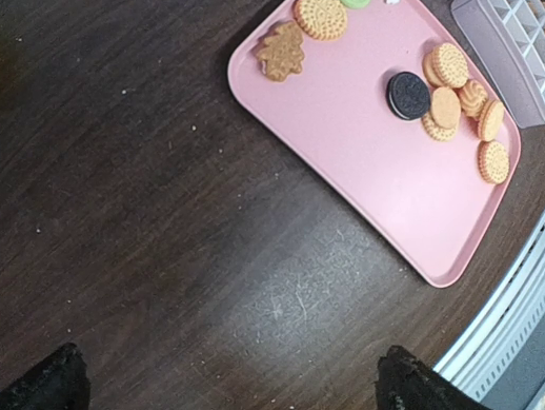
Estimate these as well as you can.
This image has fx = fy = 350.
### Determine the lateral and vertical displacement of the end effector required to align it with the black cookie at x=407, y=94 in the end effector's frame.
Right by 16.1 cm / up by 4.5 cm.

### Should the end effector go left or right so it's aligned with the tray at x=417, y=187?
Right.

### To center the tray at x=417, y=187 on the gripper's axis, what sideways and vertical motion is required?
Right by 17.5 cm / down by 3.9 cm.

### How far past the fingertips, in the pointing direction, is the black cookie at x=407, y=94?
23.8 cm.

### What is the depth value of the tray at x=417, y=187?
30.4 cm.

